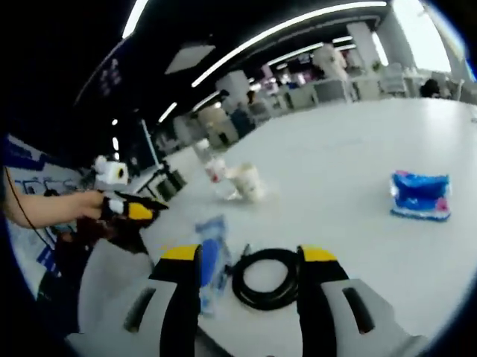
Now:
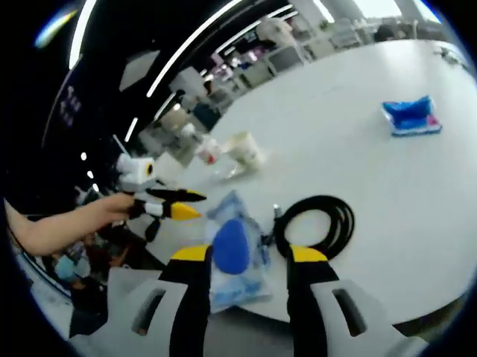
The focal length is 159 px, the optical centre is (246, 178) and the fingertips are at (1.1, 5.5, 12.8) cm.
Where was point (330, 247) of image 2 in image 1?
[277, 298]
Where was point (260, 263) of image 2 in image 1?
[215, 286]
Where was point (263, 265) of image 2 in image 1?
[217, 289]
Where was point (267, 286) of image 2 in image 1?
[212, 306]
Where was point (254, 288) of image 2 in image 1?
[204, 304]
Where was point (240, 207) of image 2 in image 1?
[222, 231]
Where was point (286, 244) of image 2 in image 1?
[241, 281]
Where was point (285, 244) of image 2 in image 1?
[240, 281]
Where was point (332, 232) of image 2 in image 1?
[281, 288]
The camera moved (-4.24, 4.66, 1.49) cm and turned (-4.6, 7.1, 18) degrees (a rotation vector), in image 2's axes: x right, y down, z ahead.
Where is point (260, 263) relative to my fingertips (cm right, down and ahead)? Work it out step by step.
Same point in image 1: (215, 286)
Lens distortion: large, but it mostly cancels out here
Without the rotation = (215, 286) rotated by (4.6, -7.1, -18) degrees = (229, 277)
Parallax in x = 229 - 260 = -31 px
Pixels from centre = 229 - 246 = -17 px
Depth = (focal length * move right - pixels from centre * move ahead) / parallax = (159 * (-4.24) - (-17) * 1.49) / (-31) = (-674.16 - (-25.33)) / (-31) = -648.83 / (-31) = 20.9 cm
Right of the camera ~ 2.0 cm
Down from the camera ~ 12.7 cm
From the fingertips = (right, down, depth) - fingertips = (2.0, 12.7, 20.9) - (1.1, 5.5, 12.8) = (0.9, 7.2, 8.1) cm
Between the fingers? no
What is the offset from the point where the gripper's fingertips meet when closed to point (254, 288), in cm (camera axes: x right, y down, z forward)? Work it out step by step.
Same point in image 1: (204, 304)
Lens distortion: too large to triangulate
Estimated depth ~ 17.5 cm
Right of the camera ~ 1.0 cm
Down from the camera ~ 15.0 cm
From the fingertips = (right, down, depth) - fingertips = (1.0, 15.0, 17.5) - (1.1, 5.5, 12.8) = (-0.1, 9.5, 4.7) cm
Between the fingers? no
